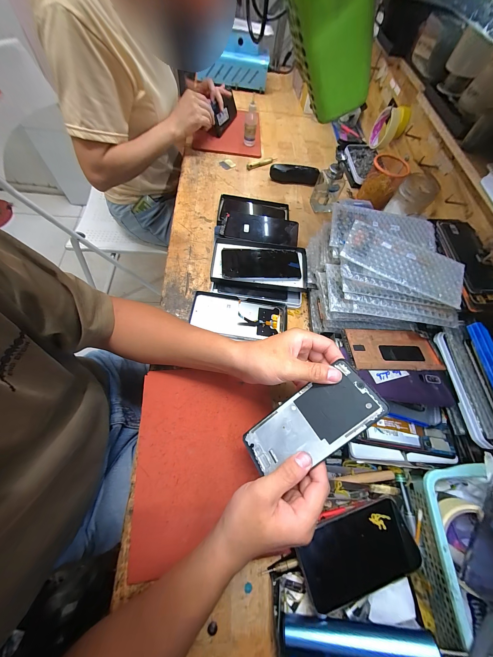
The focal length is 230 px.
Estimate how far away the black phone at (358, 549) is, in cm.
29.0
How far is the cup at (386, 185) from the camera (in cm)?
59.7
